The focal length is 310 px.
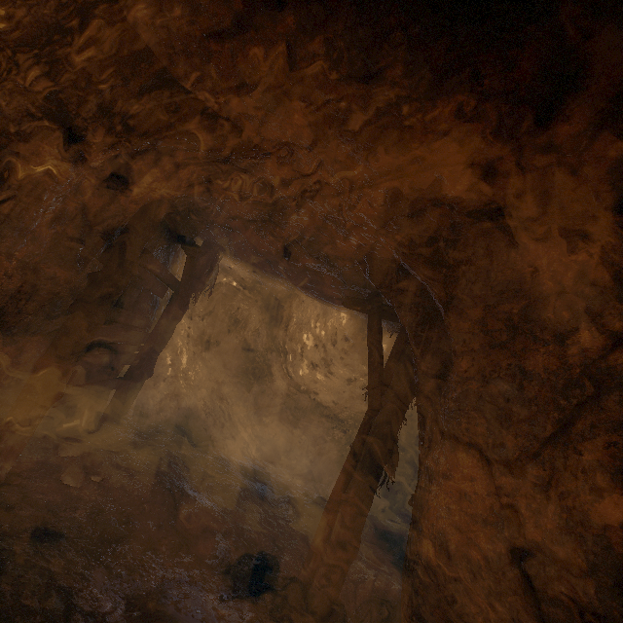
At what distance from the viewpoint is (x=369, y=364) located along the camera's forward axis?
4.72 metres

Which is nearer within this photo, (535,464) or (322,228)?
(535,464)

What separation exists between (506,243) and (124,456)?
21.2ft

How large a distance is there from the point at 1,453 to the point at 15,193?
2816 millimetres

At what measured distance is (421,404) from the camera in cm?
414

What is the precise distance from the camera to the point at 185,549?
163 inches

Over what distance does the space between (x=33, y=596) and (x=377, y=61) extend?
4753mm

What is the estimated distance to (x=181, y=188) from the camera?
4.03 metres

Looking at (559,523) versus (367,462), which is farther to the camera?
(367,462)

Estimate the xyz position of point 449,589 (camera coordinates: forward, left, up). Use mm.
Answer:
(2787, -1232, -2487)

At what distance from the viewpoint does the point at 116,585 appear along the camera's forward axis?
10.3 ft

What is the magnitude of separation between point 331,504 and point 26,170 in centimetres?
502

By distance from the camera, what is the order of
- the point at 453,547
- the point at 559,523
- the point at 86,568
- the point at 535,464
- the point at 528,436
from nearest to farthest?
1. the point at 559,523
2. the point at 535,464
3. the point at 528,436
4. the point at 453,547
5. the point at 86,568

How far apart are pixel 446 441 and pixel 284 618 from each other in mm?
2910

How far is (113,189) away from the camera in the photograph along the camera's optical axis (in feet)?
12.0

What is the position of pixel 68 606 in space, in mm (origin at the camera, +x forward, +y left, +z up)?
(2625, 2047, -2490)

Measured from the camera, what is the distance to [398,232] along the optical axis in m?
3.35

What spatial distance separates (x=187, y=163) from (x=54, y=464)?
465cm

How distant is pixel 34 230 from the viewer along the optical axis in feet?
10.1

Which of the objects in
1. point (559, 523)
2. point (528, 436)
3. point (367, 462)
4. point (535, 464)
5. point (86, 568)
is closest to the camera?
point (559, 523)

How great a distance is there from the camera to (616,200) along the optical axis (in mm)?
2057

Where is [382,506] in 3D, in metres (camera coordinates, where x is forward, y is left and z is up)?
(8.99, -2.04, -5.63)
